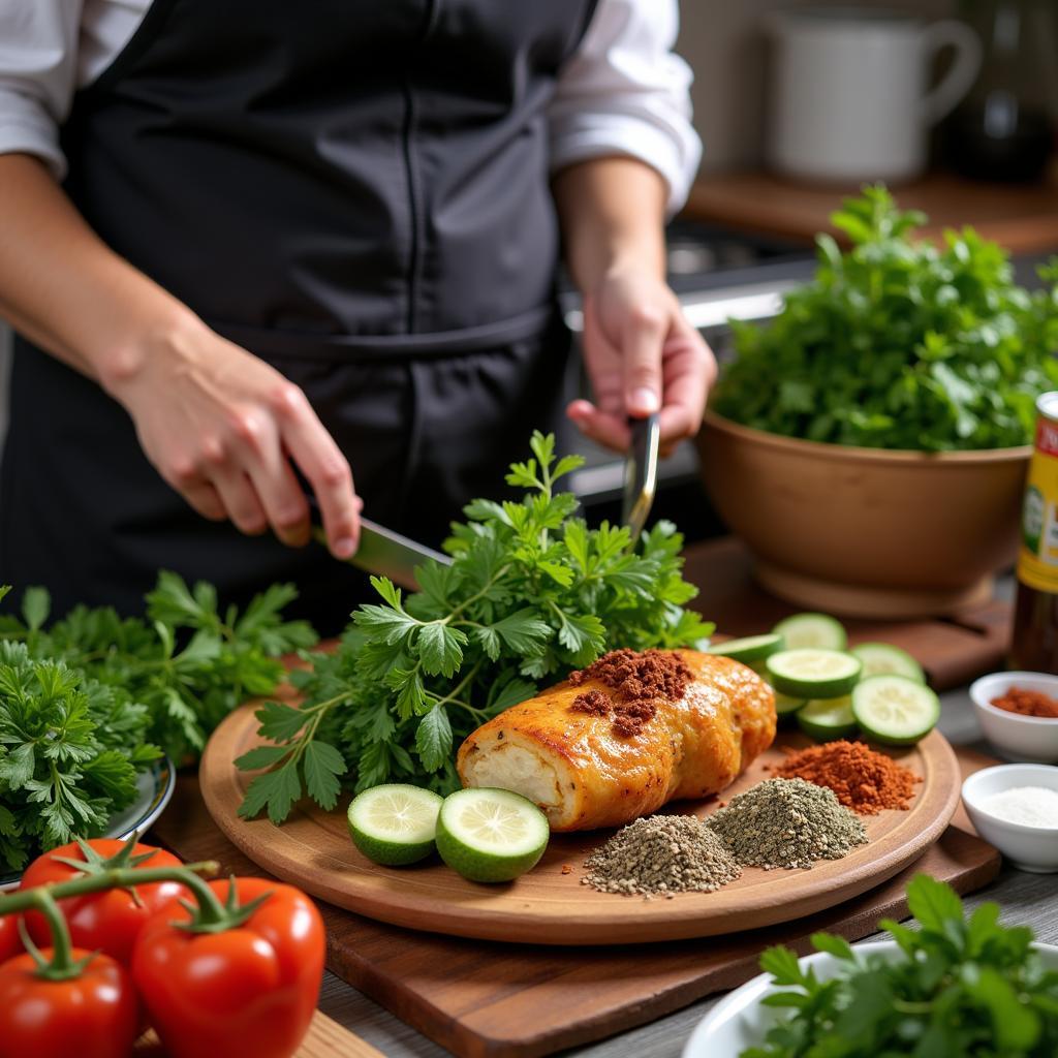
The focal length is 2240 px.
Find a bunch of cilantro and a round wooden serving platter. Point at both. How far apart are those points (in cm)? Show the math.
Bunch of cilantro: pixel (469, 644), depth ~ 108.9 cm
Round wooden serving platter: pixel (560, 891), depth ~ 100.4 cm
Offset across the image ~ 11.5 cm
Depth offset = 108.9 - 100.4 = 8.5 cm
Straight-line distance = sqrt(offset across the image**2 + depth offset**2) = sqrt(11.5**2 + 8.5**2) = 14.3 cm
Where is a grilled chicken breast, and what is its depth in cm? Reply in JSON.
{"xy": [616, 755], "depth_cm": 103.9}
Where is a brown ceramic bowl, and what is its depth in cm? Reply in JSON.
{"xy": [867, 520], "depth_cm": 133.6}
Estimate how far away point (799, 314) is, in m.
1.39
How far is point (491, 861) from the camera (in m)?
0.99
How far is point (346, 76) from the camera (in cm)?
126.4
